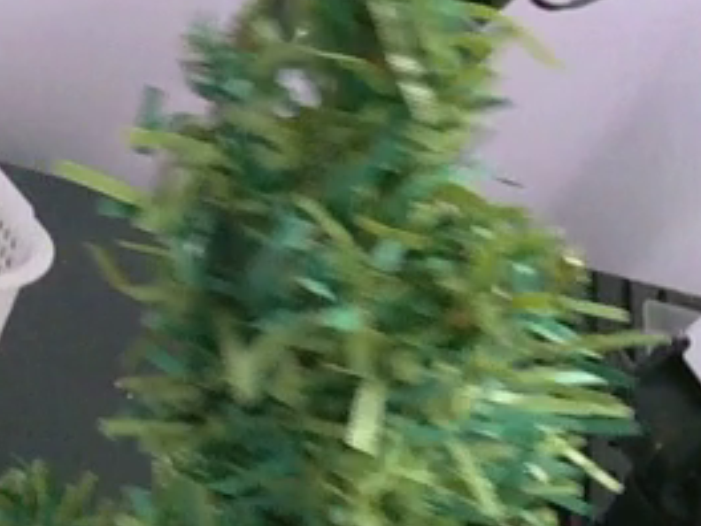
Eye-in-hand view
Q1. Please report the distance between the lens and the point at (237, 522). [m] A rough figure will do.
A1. That's 0.14 m.

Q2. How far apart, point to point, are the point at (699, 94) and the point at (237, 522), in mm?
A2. ~754 mm

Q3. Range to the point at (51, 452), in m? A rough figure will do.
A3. The camera is 0.63 m from the point at (51, 452).

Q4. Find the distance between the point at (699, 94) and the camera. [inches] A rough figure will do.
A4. Around 33 in.

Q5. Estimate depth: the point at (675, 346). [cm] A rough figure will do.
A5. I'd estimate 59 cm.

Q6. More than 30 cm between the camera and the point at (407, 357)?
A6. Nope.

